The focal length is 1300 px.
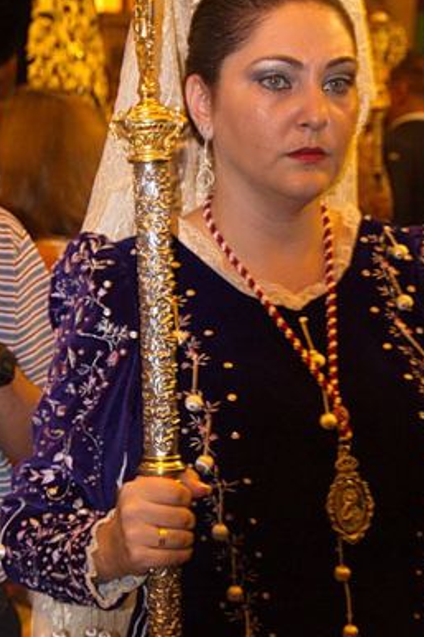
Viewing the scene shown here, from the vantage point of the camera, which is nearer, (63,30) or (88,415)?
(88,415)

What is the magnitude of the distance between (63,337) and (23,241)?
1.61 ft

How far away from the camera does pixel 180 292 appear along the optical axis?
1957 millimetres

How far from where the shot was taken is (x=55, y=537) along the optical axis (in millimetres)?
1845

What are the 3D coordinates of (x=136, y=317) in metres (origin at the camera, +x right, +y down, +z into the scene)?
(-0.11, 0.00, 1.91)

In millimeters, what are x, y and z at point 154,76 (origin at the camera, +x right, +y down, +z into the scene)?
(-73, -309, 1675)

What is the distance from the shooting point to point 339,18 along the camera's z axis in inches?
79.0

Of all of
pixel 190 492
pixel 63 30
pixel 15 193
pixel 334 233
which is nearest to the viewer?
pixel 190 492

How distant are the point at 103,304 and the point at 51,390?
0.15 m

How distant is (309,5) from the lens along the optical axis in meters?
1.97

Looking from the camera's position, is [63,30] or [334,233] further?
[63,30]

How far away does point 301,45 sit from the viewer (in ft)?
6.34

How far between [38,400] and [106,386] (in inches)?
10.6

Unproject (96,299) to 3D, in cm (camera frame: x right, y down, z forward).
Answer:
(-17, -3, 193)

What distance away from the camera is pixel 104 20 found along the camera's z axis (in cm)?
833

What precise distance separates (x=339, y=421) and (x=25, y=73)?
215cm

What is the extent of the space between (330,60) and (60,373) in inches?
24.3

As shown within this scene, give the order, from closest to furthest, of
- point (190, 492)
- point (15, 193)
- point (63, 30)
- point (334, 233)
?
point (190, 492) < point (334, 233) < point (15, 193) < point (63, 30)

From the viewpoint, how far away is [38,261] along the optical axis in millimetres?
2395

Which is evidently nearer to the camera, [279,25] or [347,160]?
[279,25]

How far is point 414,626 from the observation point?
1.90 m

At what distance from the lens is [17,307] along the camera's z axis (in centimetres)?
233

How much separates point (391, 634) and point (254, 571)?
0.22m
